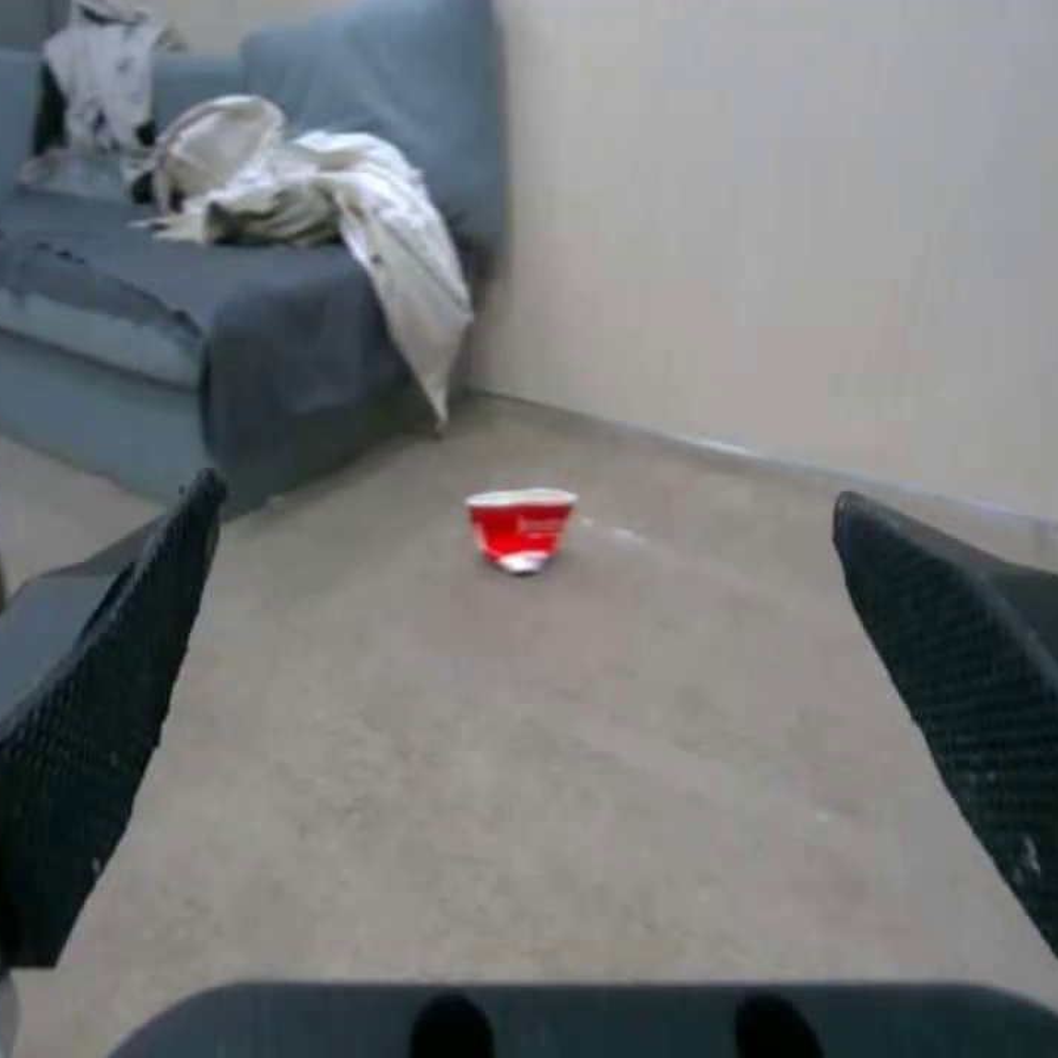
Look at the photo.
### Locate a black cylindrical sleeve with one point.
not visible

### What would you say the width of the squashed red cup is?
128 mm

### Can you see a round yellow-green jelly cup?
no

